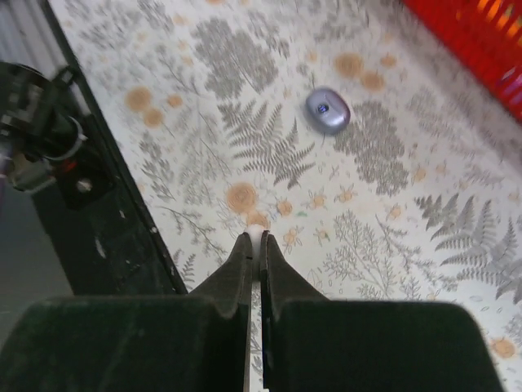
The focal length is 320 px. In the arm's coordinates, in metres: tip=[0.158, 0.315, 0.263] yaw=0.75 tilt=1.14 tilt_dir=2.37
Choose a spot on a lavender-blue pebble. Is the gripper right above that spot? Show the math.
Lavender-blue pebble: at (328, 111)
Where the gripper would land: (281, 270)
Offset right in the picture ≈ 0.062 m
Offset up in the picture ≈ 0.193 m
Picture right, in the arm's axes = (cos(yaw), sin(yaw)) = (cos(0.75), sin(0.75)) = (0.732, 0.682)
Picture up, in the arm's axes = (-sin(yaw), cos(yaw)) = (-0.682, 0.732)
Move = offset right · picture right + offset up · picture up = 0.062 · (0.732, 0.682) + 0.193 · (-0.682, 0.732) = (-0.086, 0.184) m
Target = tip + move = (0.158, 0.315) + (-0.086, 0.184) = (0.072, 0.499) m
Distance to move = √((-0.086)² + 0.184²) = 0.203 m
Lined up (within 0.02 m)? 0.203 ≥ 0.02, so no
